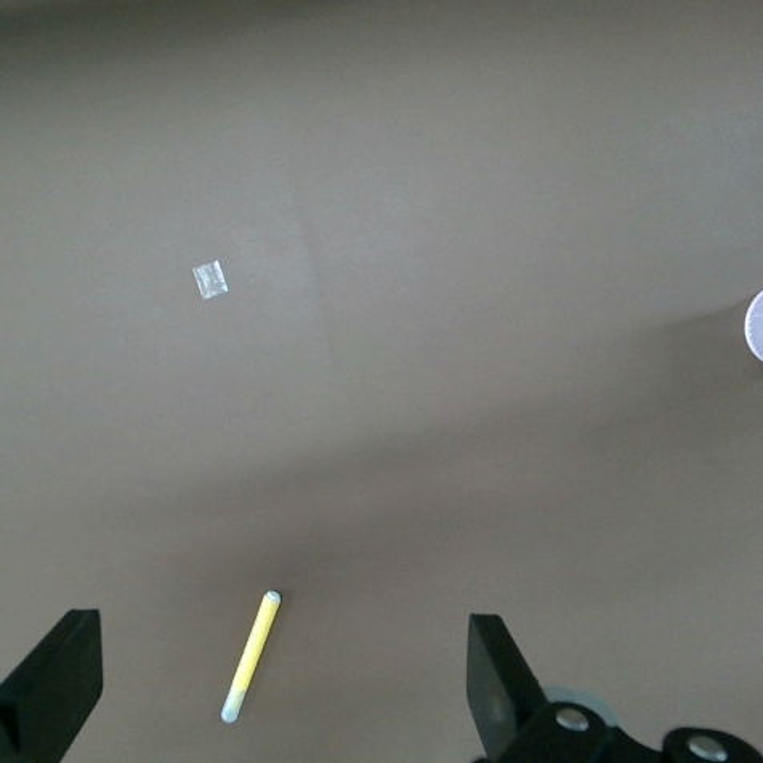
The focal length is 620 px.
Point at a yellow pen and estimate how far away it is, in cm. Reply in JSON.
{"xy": [252, 654], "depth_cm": 58.2}
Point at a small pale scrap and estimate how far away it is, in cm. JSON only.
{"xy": [210, 281], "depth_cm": 55.8}
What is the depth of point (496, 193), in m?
0.560
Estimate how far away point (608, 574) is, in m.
0.596
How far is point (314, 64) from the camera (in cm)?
54.4
